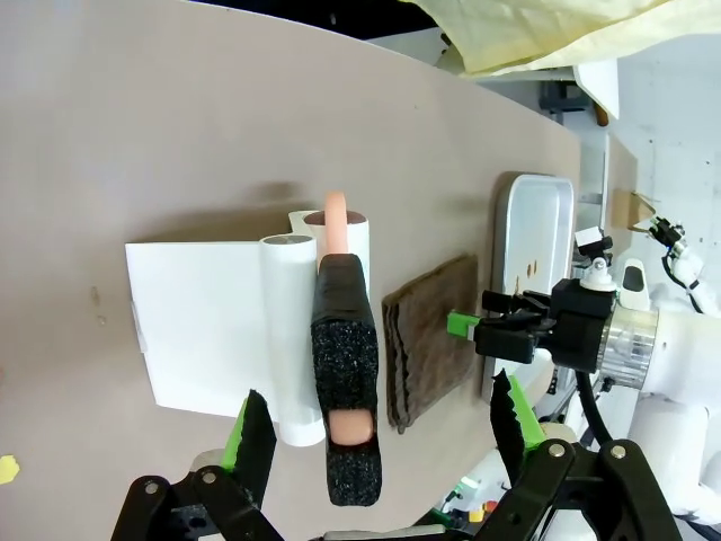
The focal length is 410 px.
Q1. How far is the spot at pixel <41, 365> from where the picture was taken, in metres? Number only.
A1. 0.169

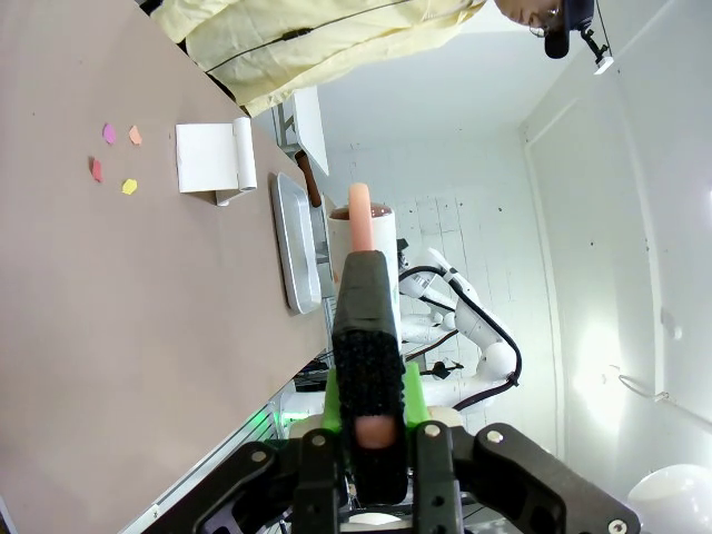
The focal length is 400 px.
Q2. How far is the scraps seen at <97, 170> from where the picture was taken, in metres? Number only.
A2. 0.330

